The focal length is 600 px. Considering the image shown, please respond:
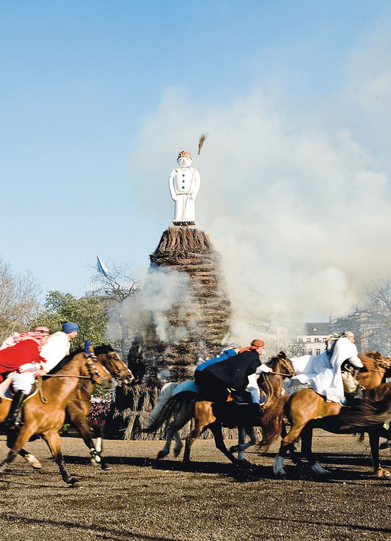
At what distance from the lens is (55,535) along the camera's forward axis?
550 centimetres

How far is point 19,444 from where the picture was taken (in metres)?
7.95

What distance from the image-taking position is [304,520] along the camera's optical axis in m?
6.17

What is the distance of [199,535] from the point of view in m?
5.51

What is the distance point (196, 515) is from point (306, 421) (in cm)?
296

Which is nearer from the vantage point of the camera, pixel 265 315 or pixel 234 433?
pixel 234 433

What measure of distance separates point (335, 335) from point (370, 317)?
26549 mm

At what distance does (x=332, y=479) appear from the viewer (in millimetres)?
9179

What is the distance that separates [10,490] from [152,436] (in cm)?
1010

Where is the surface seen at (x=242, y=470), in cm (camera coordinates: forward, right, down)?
(994, 79, 334)

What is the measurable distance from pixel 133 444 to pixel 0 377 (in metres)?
8.30

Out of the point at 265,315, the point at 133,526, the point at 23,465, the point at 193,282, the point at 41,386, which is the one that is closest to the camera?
the point at 133,526

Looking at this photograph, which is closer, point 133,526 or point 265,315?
point 133,526

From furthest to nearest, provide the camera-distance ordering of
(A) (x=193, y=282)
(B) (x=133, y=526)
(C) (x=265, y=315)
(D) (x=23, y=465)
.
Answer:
(C) (x=265, y=315)
(A) (x=193, y=282)
(D) (x=23, y=465)
(B) (x=133, y=526)

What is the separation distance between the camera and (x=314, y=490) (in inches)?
318

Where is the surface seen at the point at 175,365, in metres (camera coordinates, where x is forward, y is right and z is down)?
(17.24, -0.57, 2.73)

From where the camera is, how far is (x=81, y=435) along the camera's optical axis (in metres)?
9.69

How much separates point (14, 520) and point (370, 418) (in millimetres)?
5215

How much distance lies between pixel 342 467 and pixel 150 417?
3.60 m

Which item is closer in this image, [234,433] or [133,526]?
[133,526]

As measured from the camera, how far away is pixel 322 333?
77.9 meters

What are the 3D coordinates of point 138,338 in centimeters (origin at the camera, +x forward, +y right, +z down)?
(1806, -173, 207)

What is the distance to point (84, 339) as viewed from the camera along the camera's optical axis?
30.4 meters
